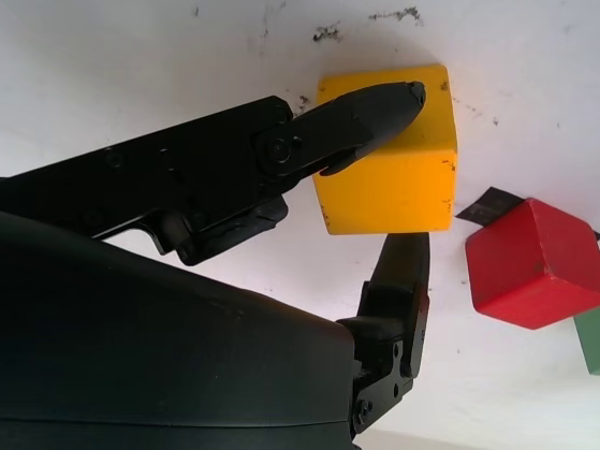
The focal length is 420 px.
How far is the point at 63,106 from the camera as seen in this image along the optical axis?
191 millimetres

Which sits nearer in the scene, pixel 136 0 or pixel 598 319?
pixel 136 0

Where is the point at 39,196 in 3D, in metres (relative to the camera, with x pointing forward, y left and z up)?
(0.070, 0.042, 0.005)

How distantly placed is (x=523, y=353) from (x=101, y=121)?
38.7 cm

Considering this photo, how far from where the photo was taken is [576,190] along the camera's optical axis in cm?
20.4

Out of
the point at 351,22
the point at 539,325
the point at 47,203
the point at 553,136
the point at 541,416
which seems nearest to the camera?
the point at 47,203

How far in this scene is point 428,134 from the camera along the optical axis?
126 mm

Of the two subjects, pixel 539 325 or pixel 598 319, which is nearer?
pixel 539 325

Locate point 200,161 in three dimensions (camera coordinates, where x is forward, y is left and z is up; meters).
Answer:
(0.084, 0.020, 0.012)

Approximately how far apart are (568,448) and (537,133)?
75.5 centimetres

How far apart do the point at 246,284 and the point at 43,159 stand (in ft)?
0.51

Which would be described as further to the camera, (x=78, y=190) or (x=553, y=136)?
(x=553, y=136)

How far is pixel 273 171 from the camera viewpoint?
90mm

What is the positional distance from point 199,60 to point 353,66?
0.196 feet

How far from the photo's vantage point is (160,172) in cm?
8.0

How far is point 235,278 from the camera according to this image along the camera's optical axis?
0.31 meters

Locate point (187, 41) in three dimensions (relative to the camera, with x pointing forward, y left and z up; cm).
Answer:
(15.9, 4.2, 6.9)

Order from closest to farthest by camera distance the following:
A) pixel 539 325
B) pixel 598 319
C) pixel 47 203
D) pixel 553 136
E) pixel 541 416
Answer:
pixel 47 203
pixel 553 136
pixel 539 325
pixel 598 319
pixel 541 416

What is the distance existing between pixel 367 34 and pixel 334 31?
0.47 inches

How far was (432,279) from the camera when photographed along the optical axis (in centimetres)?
28.7

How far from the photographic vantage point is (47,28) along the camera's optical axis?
160 mm

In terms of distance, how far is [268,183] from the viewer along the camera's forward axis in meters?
0.09

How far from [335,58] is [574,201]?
0.483 feet
